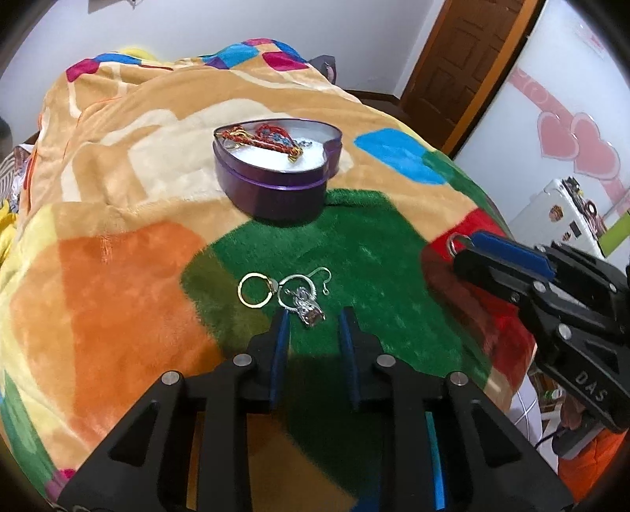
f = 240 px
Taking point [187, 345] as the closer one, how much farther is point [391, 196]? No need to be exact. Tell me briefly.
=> It's 0.08 m deeper.
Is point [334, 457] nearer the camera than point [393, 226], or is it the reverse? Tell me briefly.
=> Looks like point [334, 457].
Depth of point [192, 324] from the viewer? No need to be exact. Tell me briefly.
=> About 0.10 m from the camera.
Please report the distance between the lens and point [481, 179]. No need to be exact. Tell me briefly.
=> Somewhere near 0.94 m.
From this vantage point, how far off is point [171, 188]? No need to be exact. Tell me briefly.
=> Depth: 0.16 m.
